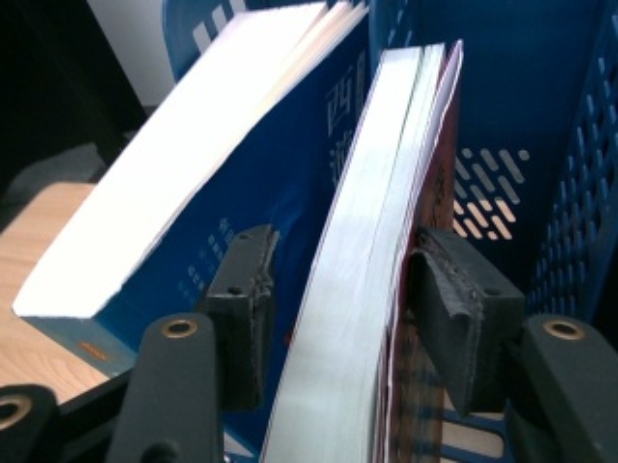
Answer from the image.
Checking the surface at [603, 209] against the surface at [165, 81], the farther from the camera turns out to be the surface at [165, 81].
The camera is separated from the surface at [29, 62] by 142.3 cm.
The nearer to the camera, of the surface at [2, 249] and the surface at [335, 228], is the surface at [335, 228].
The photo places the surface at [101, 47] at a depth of 135.5 cm.
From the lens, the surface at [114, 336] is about 10.1 cm away.
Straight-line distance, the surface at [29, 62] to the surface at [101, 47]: 28.9 cm.
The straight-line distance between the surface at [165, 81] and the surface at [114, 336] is 176.1 cm.
